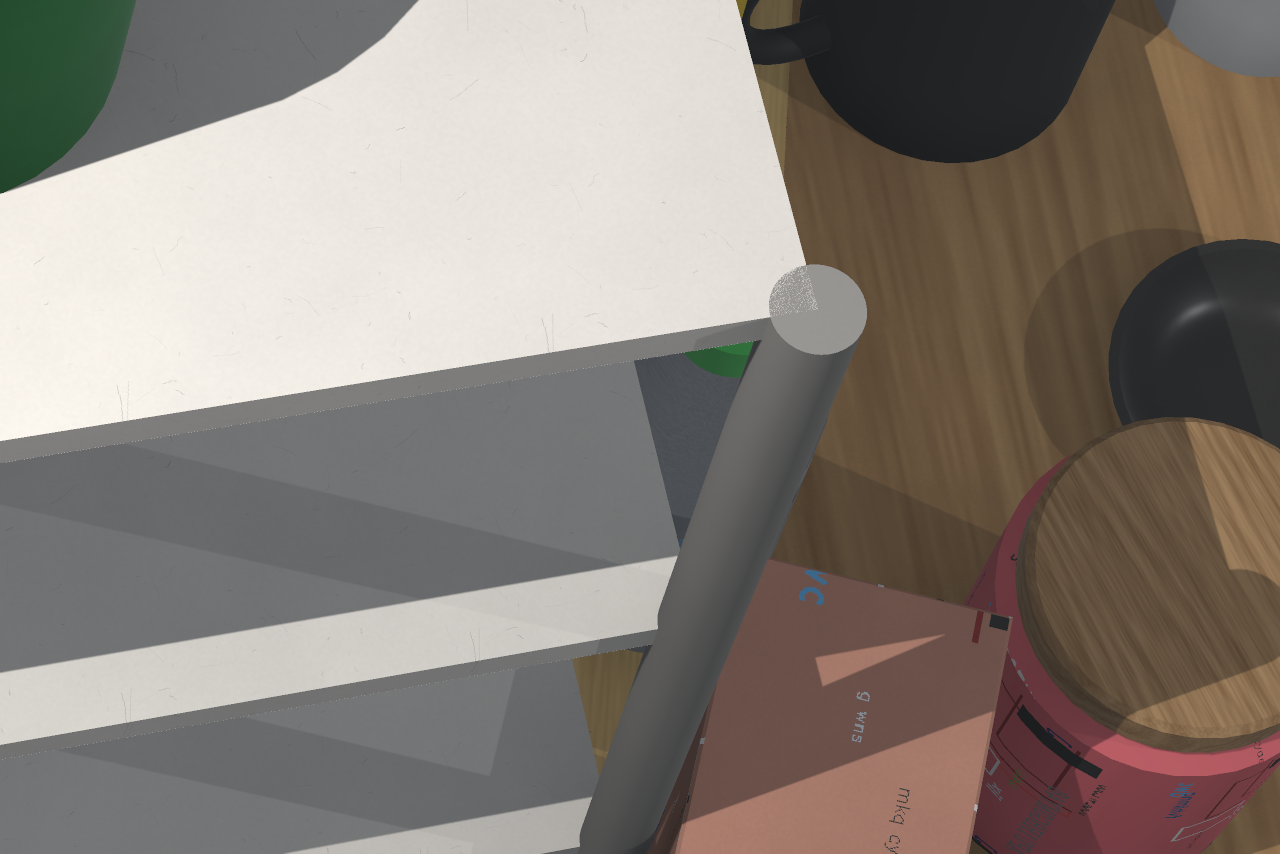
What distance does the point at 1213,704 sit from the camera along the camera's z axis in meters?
0.904

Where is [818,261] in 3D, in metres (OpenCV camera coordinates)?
(0.050, -0.046, 1.076)

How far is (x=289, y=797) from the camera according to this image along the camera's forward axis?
843mm

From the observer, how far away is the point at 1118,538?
91.8 cm

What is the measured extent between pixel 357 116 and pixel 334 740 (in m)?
0.280

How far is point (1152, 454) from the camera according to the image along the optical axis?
0.927 m

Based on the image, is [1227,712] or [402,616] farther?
[1227,712]

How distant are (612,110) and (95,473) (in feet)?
0.531

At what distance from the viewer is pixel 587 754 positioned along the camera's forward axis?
2.805 ft

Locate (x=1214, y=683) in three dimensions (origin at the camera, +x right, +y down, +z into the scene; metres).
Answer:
(0.135, 0.060, 0.906)

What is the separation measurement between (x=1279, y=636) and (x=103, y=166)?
410mm

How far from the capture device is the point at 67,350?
57.5cm

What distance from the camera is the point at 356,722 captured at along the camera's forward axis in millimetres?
852

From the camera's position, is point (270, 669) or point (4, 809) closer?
point (270, 669)

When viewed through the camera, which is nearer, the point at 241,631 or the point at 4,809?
the point at 241,631

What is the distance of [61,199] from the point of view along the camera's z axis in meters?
0.584

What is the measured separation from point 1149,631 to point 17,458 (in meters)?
0.398

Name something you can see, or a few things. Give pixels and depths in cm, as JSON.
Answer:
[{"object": "jar", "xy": [1136, 644], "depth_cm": 90.8}]
